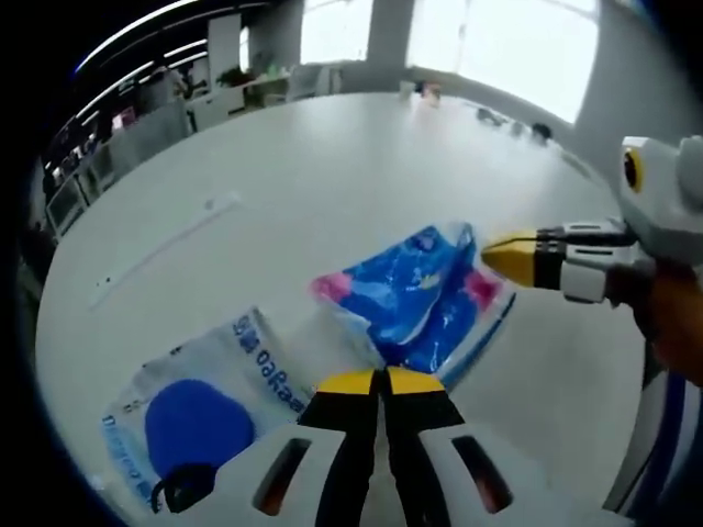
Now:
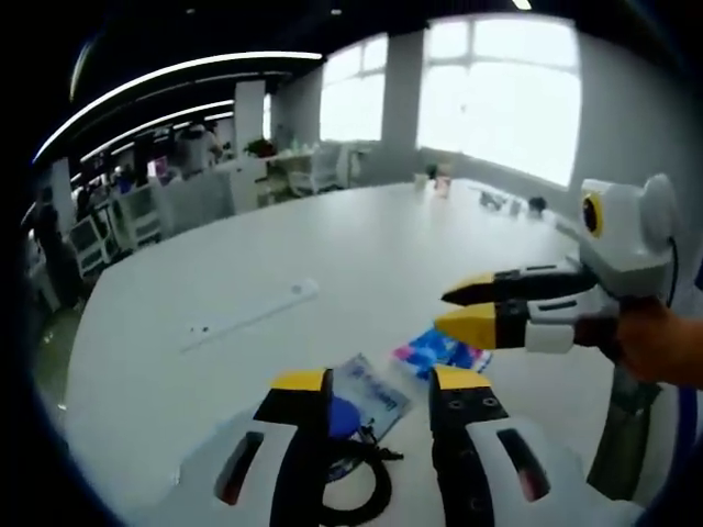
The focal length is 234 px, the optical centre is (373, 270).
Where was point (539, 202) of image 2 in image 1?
[544, 129]
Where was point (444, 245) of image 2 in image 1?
[430, 146]
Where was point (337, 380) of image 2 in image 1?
[222, 351]
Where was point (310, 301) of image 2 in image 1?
[222, 218]
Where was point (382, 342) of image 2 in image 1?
[311, 277]
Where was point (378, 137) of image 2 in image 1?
[363, 57]
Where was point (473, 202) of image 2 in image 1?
[469, 115]
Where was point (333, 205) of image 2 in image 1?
[294, 111]
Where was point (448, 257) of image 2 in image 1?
[435, 158]
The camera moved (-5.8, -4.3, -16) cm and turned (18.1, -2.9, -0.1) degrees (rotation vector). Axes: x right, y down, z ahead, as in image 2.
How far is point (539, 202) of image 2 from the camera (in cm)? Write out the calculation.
Match in image 1: (544, 129)
Lens distortion: too large to triangulate
Estimated depth ≈ 111.3 cm
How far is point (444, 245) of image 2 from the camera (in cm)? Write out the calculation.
Match in image 1: (430, 146)
Lens distortion: too large to triangulate
Estimated depth ≈ 64.5 cm
